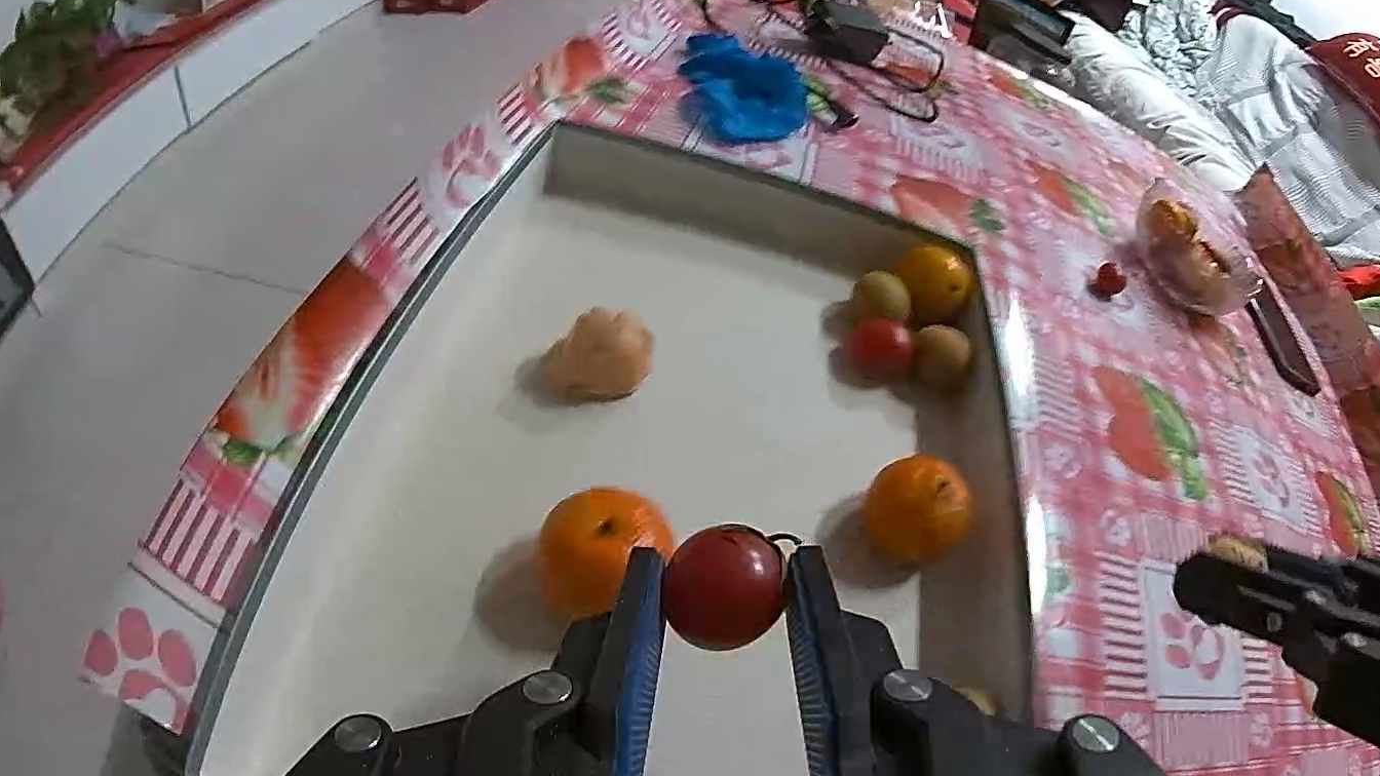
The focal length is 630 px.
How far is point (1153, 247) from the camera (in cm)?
38.2
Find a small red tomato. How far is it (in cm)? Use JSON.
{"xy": [883, 350], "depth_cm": 24.3}
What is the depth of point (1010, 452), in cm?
20.2
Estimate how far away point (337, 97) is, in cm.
122.0
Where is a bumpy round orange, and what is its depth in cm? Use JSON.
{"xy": [934, 275], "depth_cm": 26.0}
